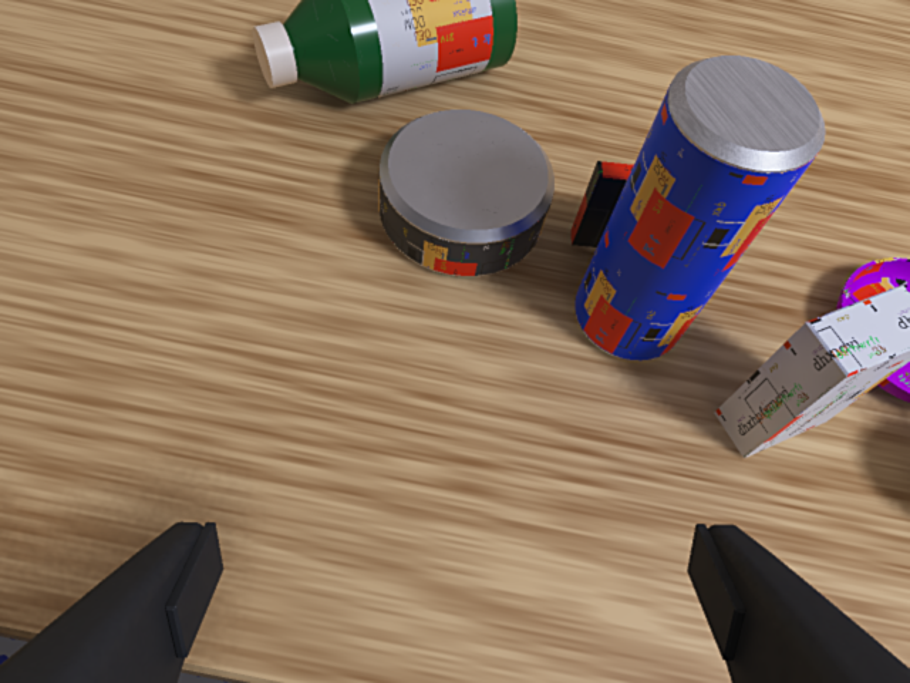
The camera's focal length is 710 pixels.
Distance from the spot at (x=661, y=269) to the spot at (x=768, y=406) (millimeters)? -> roughly 74 mm
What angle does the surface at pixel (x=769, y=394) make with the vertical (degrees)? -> roughly 0°
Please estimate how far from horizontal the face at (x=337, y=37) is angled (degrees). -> roughly 57°
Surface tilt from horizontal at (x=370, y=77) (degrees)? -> roughly 90°
